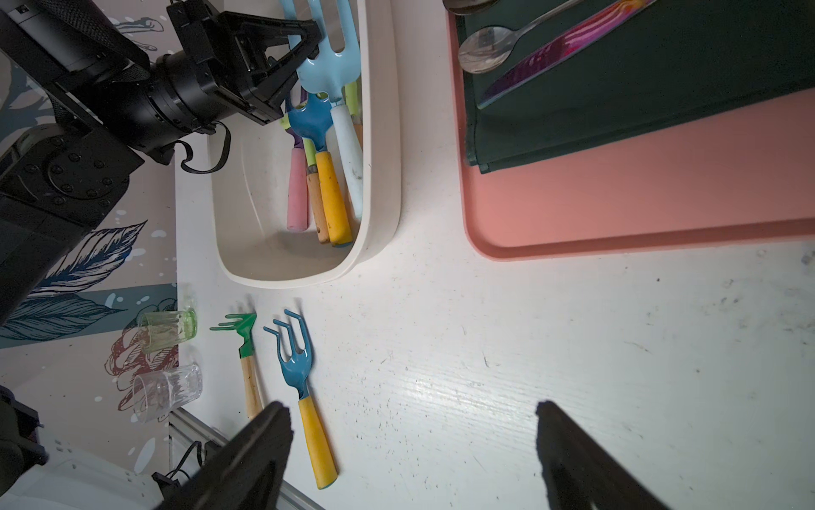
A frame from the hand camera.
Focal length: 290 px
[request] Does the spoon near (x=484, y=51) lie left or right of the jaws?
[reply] Right
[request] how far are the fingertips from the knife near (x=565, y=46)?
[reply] 260 millimetres
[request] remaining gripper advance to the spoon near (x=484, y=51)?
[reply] 221 millimetres
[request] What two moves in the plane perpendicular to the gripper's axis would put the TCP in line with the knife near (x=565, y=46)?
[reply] Right by 117 millimetres, up by 121 millimetres
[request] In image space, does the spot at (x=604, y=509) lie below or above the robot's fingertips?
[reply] Below
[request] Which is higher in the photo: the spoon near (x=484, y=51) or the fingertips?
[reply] The spoon near (x=484, y=51)
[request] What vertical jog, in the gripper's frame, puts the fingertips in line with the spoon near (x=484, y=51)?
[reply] Up by 121 millimetres
